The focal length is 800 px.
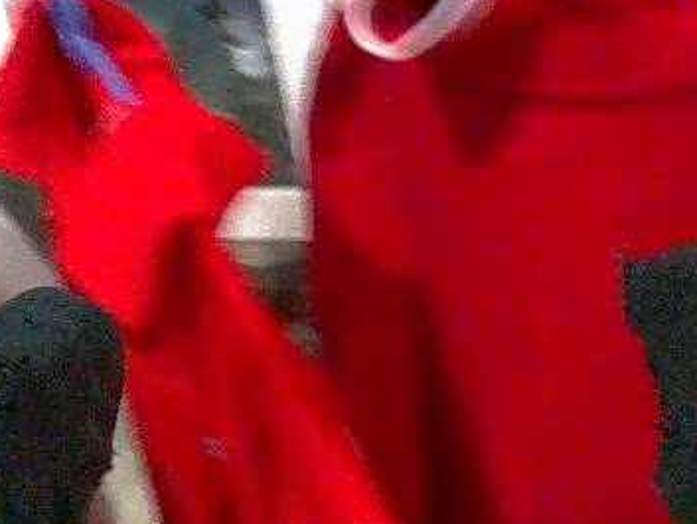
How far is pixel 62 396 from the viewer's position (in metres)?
0.081

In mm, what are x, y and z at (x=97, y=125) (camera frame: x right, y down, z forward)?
(-113, -61, 355)

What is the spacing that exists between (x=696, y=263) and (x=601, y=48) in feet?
0.486

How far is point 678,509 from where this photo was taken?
0.091m

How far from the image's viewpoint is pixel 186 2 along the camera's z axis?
0.829 meters

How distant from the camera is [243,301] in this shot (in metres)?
0.255

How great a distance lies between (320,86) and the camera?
1.020ft

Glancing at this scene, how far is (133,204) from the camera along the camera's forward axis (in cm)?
26.0

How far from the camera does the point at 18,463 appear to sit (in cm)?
7.0

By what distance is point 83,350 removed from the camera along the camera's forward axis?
3.47 inches

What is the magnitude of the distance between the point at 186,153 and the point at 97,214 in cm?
3.9

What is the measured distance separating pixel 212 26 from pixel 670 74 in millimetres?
690

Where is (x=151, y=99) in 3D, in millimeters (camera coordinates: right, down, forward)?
(-69, -57, 276)

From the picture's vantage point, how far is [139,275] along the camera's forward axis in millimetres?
257

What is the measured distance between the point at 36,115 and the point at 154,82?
0.056 metres

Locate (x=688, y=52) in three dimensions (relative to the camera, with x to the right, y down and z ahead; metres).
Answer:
(0.087, -0.054, 0.207)

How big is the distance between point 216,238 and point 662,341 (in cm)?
17.9
